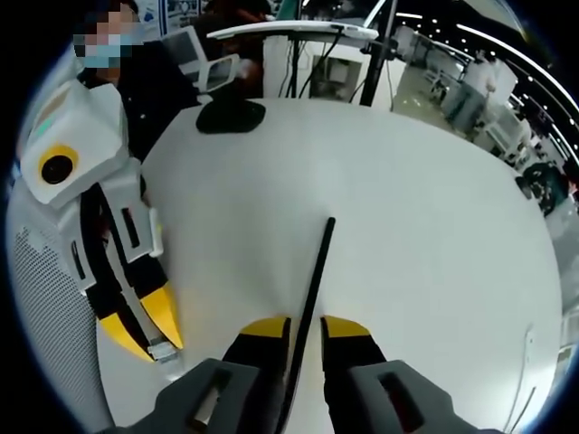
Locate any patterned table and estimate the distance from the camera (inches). The camera can't see the patterned table from here.
Checking: how far is the point at x=223, y=288 from my camera right now in inches? Answer in a sentence. The camera sees the point at x=223, y=288 at a depth of 5.1 inches.
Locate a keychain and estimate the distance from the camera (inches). This photo doesn't show any keychain.
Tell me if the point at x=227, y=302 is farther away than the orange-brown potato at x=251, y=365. There isn't an orange-brown potato in this view.
Not the pixel distance, the real one: how far is the table at x=208, y=190 from the point at x=147, y=305 in inches? Answer in a sentence. distance from the table at x=208, y=190 to the point at x=147, y=305 is roughly 4.8 inches
